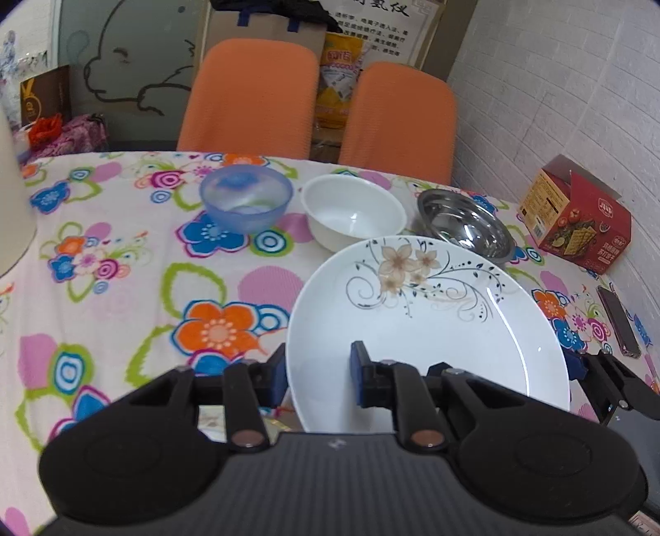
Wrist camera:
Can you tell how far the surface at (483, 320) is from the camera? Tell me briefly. 19.9 centimetres, roughly.
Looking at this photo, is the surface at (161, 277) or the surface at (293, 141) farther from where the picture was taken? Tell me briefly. The farther one is the surface at (293, 141).
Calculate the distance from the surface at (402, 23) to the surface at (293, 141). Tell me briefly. approx 79.6 centimetres
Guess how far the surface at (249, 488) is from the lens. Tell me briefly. The camera is 4.4 centimetres from the surface at (249, 488).
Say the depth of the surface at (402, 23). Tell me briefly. Maybe 93.3 centimetres.
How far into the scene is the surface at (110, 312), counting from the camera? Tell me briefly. Estimated at 20.9 centimetres.
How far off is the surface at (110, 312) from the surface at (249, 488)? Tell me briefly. I'd say 24.7 centimetres.
